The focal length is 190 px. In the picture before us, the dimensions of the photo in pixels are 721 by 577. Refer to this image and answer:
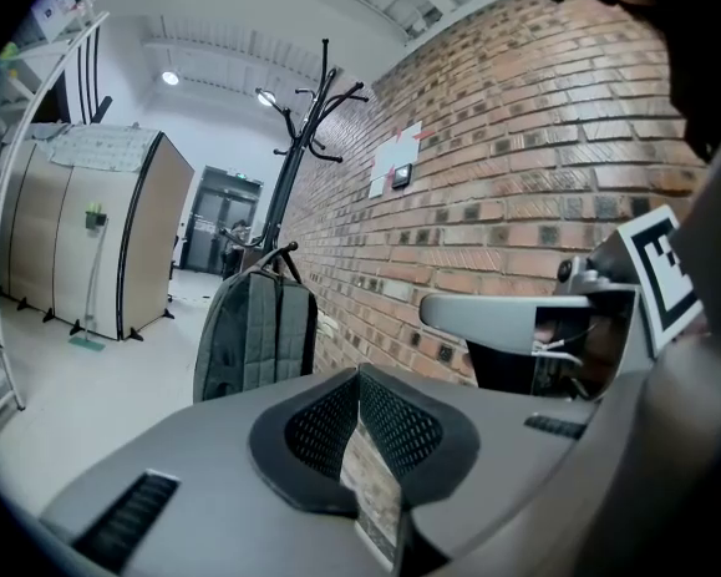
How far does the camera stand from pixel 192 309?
2109 mm

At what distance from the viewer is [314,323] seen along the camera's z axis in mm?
477

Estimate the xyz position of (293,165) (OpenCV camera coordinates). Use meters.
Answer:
(-0.189, -0.346, 0.447)

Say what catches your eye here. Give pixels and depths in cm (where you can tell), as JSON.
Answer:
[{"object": "backpack", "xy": [255, 340], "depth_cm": 33.7}, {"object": "black coat rack", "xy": [310, 109]}]

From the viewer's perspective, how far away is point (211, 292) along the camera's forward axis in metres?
3.02

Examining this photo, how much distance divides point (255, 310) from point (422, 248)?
1.518 ft

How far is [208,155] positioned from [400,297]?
19.161 ft

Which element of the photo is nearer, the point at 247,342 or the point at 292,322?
the point at 247,342

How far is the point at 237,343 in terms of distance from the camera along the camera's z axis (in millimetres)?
318

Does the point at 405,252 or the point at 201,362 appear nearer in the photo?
the point at 201,362

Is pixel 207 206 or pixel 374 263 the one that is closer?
pixel 374 263

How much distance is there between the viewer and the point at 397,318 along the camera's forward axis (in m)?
0.57

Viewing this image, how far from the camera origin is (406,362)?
52.0 centimetres

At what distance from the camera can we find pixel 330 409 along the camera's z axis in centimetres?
8.4

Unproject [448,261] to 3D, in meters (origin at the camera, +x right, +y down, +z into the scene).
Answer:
(0.229, -0.069, 0.456)

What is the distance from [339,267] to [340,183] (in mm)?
597

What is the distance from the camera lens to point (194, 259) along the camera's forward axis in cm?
378.7

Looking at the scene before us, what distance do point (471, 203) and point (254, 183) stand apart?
5.56m
